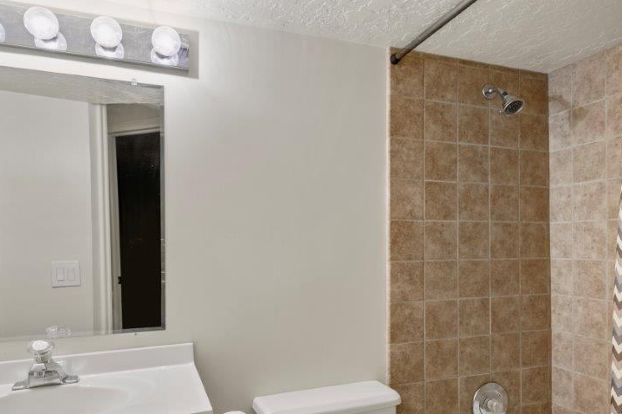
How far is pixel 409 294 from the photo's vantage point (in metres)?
1.98

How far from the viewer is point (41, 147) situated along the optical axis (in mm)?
1665

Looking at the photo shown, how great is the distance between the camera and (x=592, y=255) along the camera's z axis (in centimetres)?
199

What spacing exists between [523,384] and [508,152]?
109 cm

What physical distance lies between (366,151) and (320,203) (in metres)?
0.30

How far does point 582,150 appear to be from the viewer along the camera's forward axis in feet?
6.80

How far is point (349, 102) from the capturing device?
78.1 inches

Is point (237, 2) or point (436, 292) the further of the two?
point (436, 292)

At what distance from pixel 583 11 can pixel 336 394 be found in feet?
5.44

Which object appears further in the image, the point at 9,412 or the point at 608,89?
the point at 608,89

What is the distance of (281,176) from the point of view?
73.9 inches

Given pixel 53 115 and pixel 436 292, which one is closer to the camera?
pixel 53 115

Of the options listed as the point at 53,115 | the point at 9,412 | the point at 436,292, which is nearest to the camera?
the point at 9,412

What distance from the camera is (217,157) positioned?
1.81 meters

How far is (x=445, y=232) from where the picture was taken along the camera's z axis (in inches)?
80.7

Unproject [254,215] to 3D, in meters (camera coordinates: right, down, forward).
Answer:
(-0.21, 0.04, 1.83)

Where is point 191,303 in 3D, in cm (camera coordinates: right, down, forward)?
(-42, 35, 174)

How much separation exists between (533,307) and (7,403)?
2.08 metres

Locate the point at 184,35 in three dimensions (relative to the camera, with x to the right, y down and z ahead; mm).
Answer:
(-446, -607, 1803)

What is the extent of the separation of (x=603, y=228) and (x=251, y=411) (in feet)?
5.34

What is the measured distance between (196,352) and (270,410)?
344 millimetres

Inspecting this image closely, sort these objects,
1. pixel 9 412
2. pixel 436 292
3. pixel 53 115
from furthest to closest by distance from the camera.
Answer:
pixel 436 292
pixel 53 115
pixel 9 412

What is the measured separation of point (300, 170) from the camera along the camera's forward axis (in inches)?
74.9
